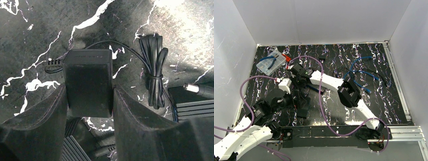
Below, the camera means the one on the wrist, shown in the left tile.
| sideways alignment to the barrel plug at (202, 90) | 8.8 cm to the right |
| the barrel plug at (202, 90) depth (from camera) | 13.0 cm |
| gripper tip distance to the black adapter block at (87, 70) | 3.0 cm |
